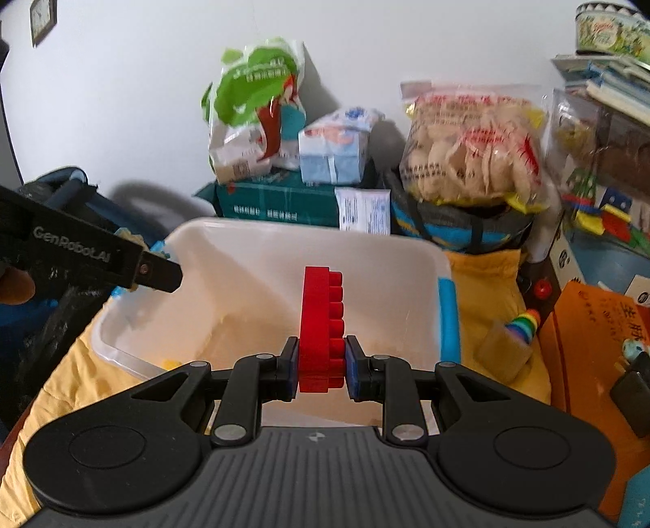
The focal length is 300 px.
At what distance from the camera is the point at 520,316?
1.063 ft

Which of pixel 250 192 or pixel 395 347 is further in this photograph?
pixel 250 192

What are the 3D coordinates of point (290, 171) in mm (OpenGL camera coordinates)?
(-59, 189, -541)

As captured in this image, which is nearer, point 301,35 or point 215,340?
point 215,340

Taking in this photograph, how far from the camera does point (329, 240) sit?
28.2 centimetres

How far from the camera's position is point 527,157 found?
12.29 inches

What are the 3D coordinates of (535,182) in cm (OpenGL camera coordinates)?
(28.5, 12.1, -31.9)

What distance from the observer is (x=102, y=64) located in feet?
1.914

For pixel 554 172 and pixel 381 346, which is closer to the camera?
pixel 381 346

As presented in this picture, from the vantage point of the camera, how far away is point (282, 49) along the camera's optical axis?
0.472 m

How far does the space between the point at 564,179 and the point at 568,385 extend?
301mm

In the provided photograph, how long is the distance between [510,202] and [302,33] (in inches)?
19.61

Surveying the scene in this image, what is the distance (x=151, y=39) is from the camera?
0.519 m

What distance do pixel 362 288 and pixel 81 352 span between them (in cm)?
38.5

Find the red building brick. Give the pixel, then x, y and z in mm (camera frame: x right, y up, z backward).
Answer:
(321,325), at (0, -23, -134)

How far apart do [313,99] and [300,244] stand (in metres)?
0.428

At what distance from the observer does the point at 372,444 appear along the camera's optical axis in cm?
5.3

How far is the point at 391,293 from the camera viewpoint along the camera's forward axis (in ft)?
0.972
